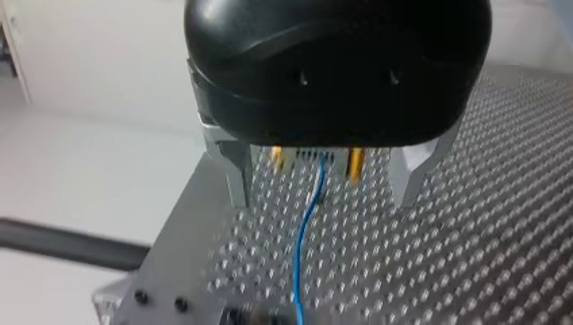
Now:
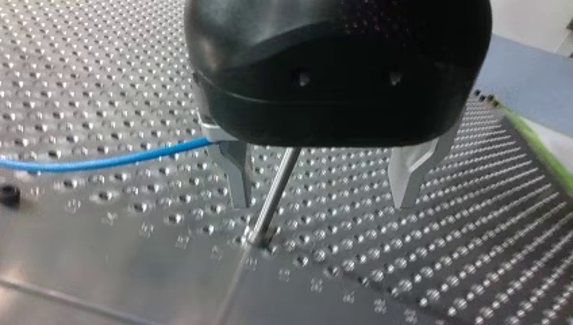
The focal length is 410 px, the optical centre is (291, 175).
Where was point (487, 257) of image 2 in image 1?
out of view
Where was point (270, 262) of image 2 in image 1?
out of view
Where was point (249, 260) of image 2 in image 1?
out of view
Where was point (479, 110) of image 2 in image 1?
out of view
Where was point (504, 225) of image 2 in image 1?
out of view
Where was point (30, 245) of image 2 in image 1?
out of view
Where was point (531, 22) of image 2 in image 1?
out of view
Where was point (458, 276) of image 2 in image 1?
out of view
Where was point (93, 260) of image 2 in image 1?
out of view
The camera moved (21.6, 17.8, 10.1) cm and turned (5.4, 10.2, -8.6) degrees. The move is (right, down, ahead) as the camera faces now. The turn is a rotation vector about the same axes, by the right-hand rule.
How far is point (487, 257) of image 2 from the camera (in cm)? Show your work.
In image 1: out of view, so can't triangulate
Depth ≈ 32.8 cm
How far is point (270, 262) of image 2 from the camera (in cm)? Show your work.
In image 1: out of view, so can't triangulate
Depth ≈ 24.0 cm
